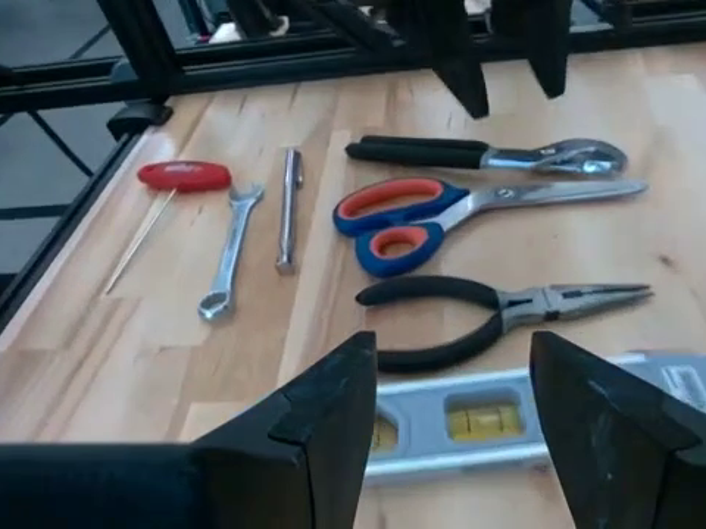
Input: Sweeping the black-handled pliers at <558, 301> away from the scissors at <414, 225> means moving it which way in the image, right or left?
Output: right
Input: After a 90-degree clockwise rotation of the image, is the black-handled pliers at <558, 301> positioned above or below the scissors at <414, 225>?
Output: below
